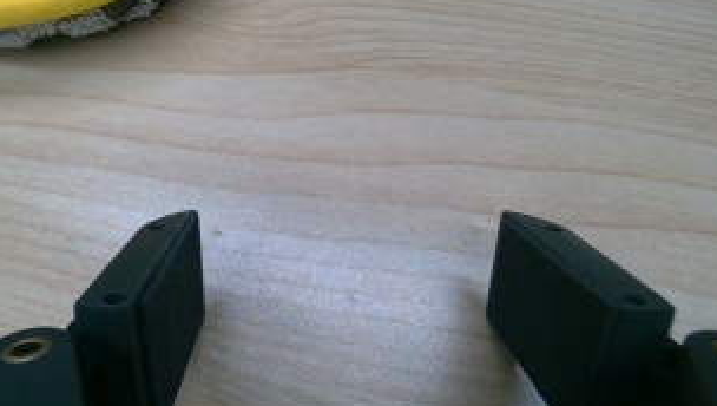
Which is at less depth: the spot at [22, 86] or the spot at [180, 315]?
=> The spot at [180, 315] is closer to the camera.
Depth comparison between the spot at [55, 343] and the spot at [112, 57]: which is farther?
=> The spot at [112, 57] is the farther one.
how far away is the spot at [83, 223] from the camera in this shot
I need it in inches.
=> The camera is 4.4 in from the spot at [83, 223].
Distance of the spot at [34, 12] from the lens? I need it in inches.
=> Depth: 4.7 in.
